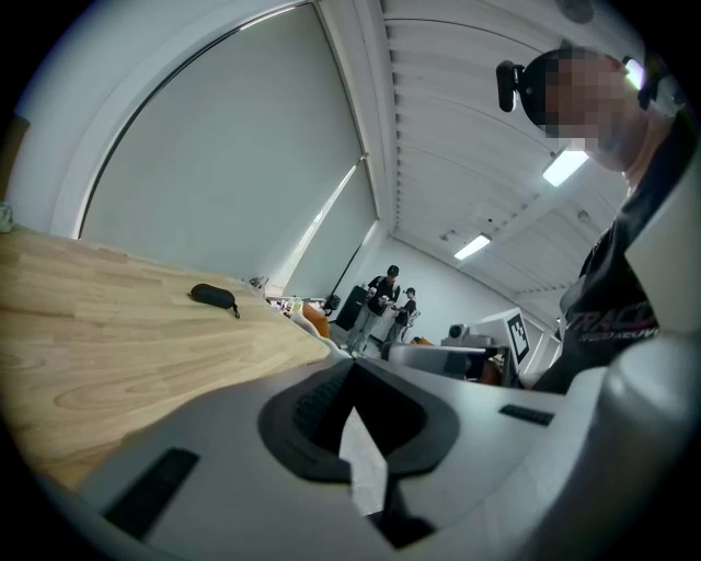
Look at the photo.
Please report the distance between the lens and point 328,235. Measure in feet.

6.9 feet

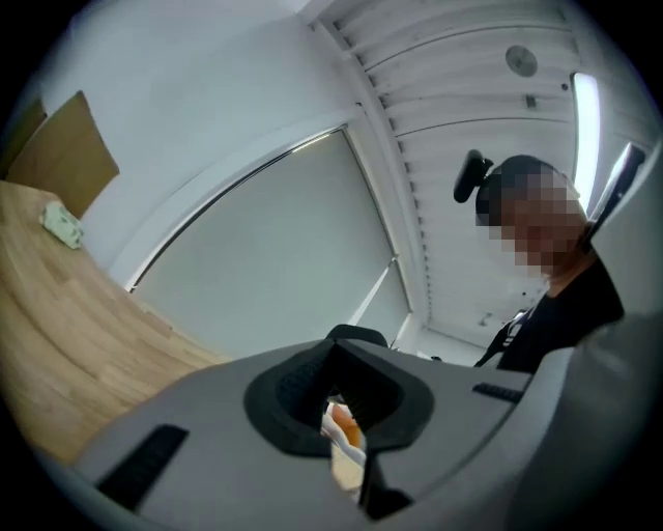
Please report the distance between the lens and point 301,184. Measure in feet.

3.3 feet

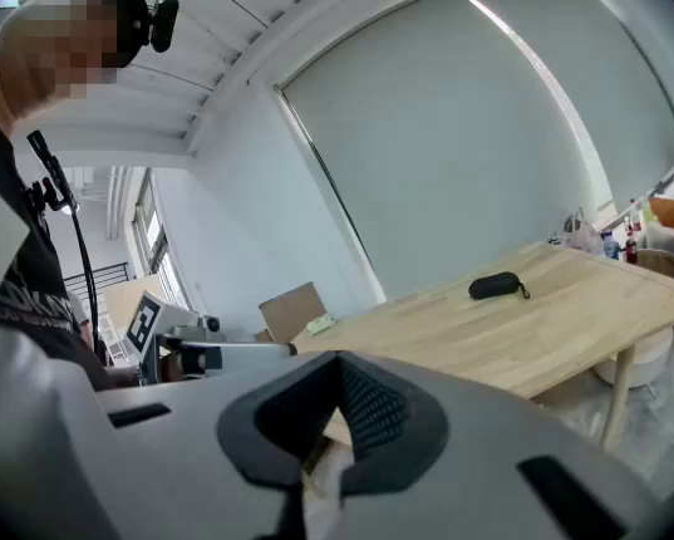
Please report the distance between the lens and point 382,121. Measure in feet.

3.1 feet

